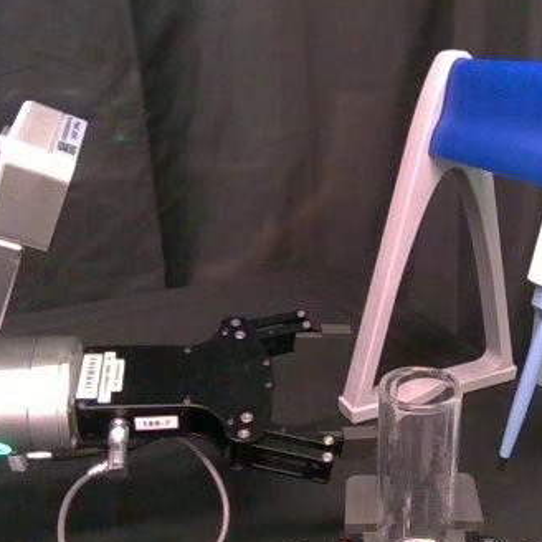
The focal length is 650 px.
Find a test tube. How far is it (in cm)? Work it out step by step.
Pixel: (418, 430)
Endpoints: (379, 497), (453, 497)
Apparent span = 453 - 379 = 74 px
Physical span: about 1.6 cm
Depth = focal length * physical span / apparent span = 650 * 1.6 / 74 = 14.1 cm
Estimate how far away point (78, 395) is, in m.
0.313
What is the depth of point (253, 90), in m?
0.738
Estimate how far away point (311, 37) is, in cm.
73.8
